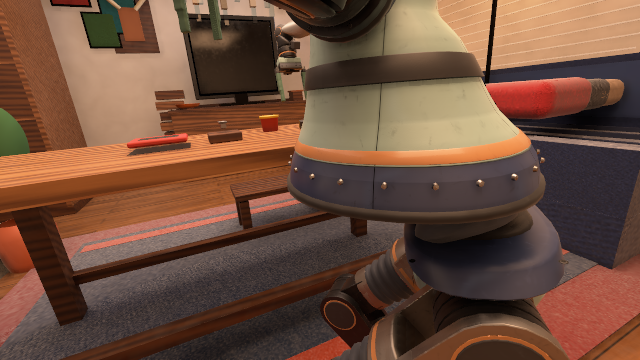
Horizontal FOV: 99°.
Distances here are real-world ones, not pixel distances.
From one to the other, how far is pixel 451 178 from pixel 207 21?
12.635 feet

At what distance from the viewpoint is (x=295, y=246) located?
68.68 inches

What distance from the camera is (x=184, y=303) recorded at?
1313 millimetres

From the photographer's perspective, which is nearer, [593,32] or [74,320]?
[74,320]

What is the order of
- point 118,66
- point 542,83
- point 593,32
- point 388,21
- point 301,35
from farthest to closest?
point 118,66, point 593,32, point 542,83, point 301,35, point 388,21

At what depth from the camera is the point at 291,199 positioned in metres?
2.557

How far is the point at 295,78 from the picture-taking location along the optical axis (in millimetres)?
4518

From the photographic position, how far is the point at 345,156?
292 mm

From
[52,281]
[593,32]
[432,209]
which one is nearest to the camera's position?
[432,209]

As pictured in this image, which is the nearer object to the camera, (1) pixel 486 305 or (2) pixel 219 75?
(1) pixel 486 305

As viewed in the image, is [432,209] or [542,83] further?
[542,83]

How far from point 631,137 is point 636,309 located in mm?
1177

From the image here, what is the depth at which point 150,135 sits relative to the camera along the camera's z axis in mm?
3883

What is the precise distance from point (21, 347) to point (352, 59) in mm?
1720

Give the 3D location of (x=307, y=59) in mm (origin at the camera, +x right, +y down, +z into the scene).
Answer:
(-206, -1984, 4523)

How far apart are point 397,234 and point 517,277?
1.549 m

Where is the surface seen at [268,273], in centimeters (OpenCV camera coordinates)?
(-28.0, 50.8, 149.3)

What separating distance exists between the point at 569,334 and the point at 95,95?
4.858m

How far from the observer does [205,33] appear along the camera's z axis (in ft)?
10.820

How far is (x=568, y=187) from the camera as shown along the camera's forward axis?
1.436 metres

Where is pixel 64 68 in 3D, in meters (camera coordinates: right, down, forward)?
(-3.117, -1.360, 3.352)

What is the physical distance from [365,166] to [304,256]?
56.40 inches

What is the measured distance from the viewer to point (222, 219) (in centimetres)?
222.0
